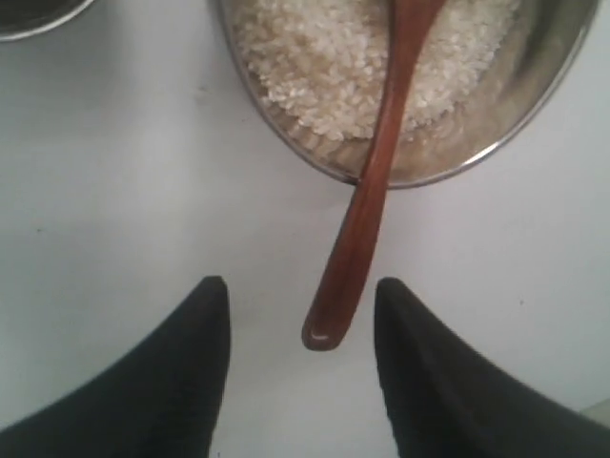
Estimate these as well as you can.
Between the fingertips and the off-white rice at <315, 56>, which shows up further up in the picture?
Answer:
The off-white rice at <315, 56> is further up in the picture.
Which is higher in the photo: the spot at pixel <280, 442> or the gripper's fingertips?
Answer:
The gripper's fingertips are higher in the photo.
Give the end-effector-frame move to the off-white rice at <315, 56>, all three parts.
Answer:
0.005 m right, 0.065 m up and 0.059 m forward.
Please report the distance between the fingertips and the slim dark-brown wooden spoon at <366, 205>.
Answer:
0.050 m from the fingertips.
